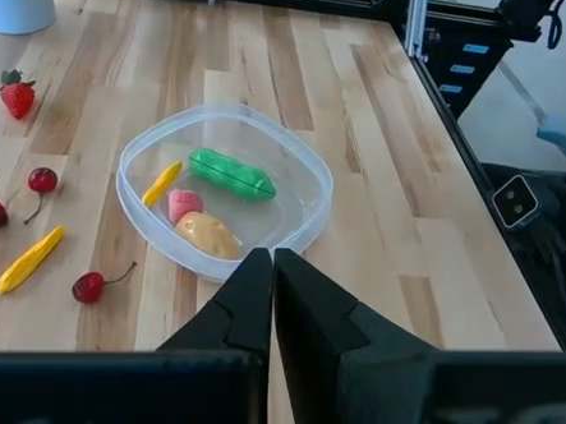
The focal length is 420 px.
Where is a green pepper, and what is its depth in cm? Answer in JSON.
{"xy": [231, 174], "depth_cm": 39.3}
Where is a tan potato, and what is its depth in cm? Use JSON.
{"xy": [210, 234], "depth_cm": 34.9}
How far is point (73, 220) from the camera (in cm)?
36.7
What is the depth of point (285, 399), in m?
0.302
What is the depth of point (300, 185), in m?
0.434
